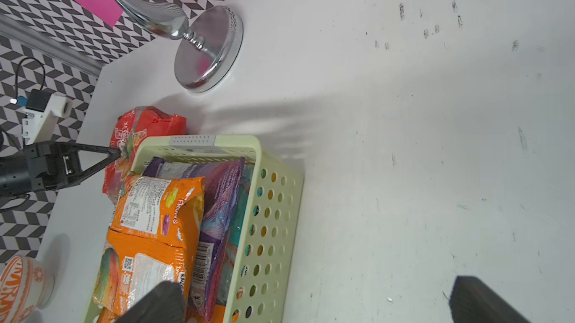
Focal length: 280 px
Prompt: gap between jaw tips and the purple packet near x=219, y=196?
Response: 20.7 cm

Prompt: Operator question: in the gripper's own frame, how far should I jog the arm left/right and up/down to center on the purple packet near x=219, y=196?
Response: left: 7.8 cm and down: 10.2 cm

